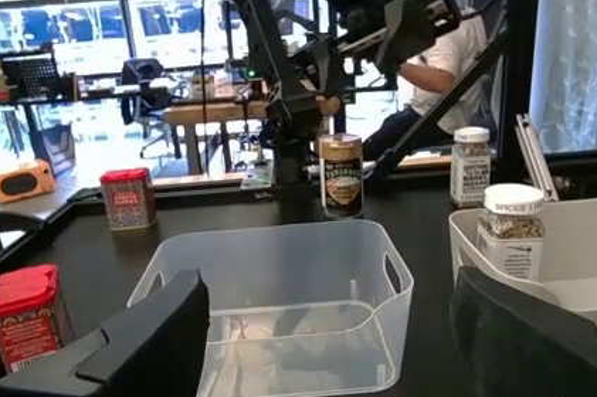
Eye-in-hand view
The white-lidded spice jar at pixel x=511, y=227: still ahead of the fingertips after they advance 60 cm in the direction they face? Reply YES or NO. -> NO
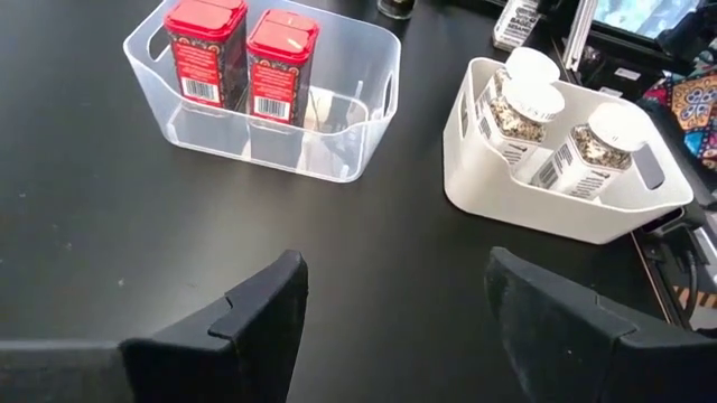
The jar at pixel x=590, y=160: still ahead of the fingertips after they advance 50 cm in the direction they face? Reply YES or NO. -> NO
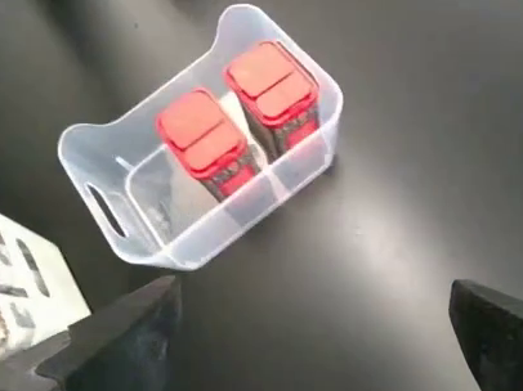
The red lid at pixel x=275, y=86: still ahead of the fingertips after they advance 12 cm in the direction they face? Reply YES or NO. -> YES
